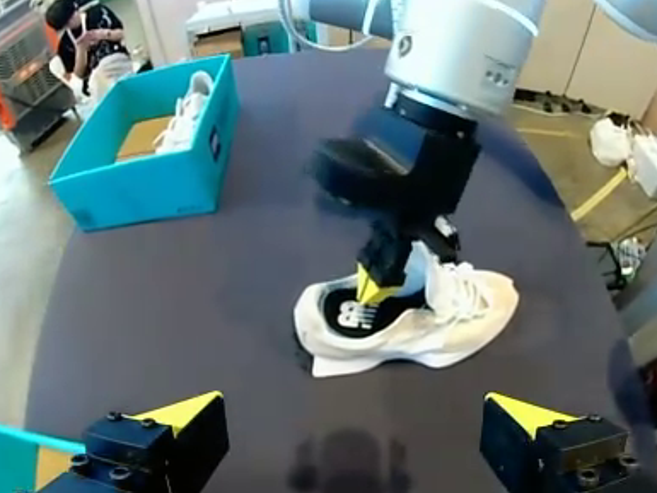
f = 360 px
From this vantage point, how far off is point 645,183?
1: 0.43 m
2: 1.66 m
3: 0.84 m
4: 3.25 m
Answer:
2
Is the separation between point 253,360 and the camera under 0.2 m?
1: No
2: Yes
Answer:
1
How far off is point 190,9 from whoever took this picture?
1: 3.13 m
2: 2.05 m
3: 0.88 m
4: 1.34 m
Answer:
2
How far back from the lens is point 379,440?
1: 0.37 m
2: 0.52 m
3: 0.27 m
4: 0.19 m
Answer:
1
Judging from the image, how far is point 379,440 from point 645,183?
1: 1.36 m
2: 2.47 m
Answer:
2
